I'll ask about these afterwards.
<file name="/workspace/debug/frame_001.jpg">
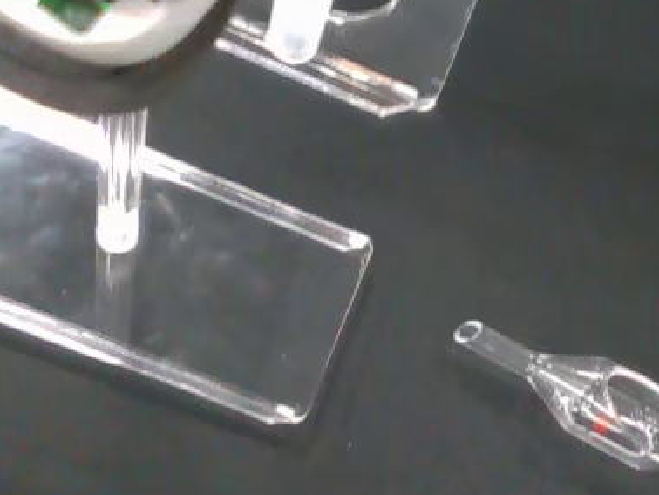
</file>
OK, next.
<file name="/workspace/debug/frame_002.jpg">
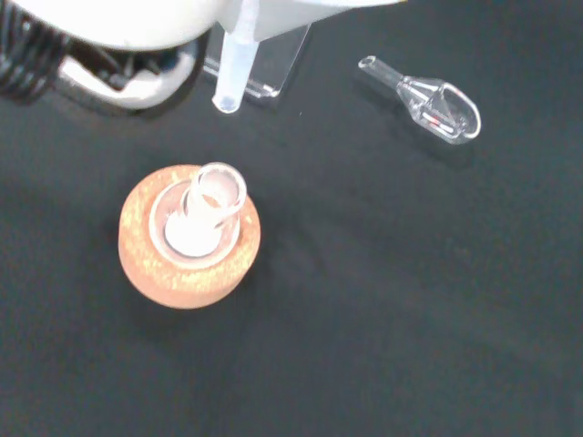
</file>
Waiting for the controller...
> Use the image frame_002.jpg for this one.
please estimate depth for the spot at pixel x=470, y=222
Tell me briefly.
Depth: 414 millimeters.
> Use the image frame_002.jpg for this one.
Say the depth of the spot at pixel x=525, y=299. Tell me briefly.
402 millimeters, roughly.
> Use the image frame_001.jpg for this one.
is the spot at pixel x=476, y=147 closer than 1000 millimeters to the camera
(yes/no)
yes
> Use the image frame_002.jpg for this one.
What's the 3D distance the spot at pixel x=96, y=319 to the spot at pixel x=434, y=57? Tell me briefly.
approx 339 millimeters
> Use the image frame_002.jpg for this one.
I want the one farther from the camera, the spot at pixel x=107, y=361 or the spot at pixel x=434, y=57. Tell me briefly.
Looks like the spot at pixel x=434, y=57.
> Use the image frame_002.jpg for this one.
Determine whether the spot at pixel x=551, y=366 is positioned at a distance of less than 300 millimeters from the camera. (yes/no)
no
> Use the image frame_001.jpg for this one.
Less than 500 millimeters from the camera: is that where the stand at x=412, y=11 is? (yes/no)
yes
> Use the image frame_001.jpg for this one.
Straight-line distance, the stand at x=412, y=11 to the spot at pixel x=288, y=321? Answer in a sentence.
I get 184 millimeters.
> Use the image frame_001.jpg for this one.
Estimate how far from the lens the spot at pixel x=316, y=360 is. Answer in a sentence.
That's 442 millimeters.
